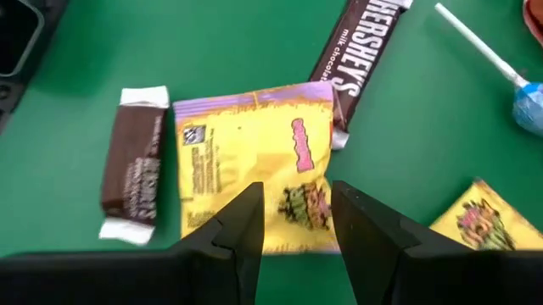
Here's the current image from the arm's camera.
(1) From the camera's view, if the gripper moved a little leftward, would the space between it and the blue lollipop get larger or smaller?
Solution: Larger.
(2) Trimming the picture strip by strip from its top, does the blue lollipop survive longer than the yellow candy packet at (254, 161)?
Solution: No.
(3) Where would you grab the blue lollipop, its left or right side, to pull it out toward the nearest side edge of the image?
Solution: Right.
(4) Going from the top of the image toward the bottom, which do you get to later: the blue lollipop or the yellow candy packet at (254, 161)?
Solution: The yellow candy packet.
